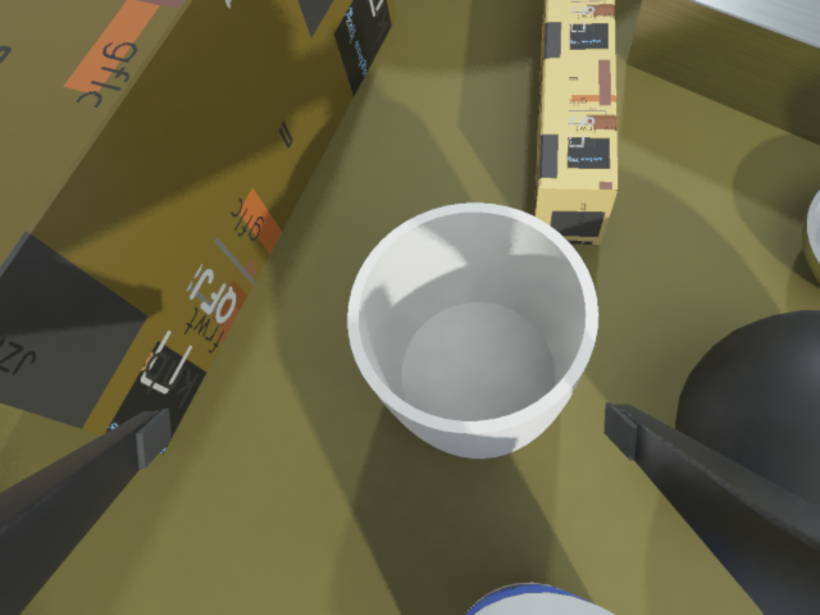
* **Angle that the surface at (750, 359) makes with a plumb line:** 40 deg
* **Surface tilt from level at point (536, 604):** 59 deg
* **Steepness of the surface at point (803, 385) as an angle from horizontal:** 25 deg
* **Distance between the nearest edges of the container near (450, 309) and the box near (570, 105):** 1.0 inches
